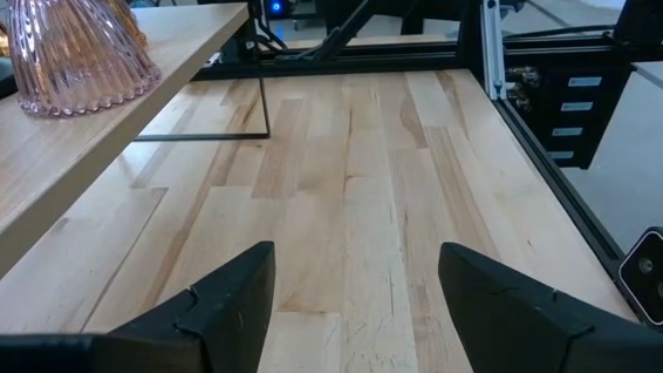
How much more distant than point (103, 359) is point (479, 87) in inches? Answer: 19.3 inches
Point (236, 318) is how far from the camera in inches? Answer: 2.9 inches
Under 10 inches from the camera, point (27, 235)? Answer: Yes
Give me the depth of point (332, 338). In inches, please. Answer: 9.4 inches
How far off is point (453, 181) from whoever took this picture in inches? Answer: 14.3 inches
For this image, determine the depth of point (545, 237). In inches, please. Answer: 11.8 inches
